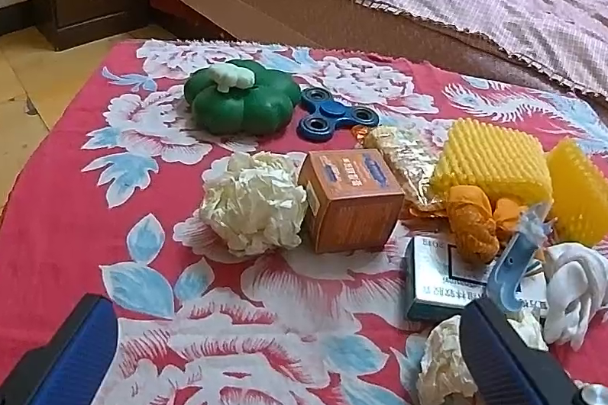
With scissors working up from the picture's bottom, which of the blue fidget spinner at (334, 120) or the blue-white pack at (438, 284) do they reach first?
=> the blue-white pack
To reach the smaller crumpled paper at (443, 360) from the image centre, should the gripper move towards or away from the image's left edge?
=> away from
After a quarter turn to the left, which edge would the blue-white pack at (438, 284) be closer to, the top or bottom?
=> top
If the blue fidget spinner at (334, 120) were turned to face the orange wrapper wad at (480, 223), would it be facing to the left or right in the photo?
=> right
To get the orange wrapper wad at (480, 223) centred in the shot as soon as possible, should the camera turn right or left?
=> right
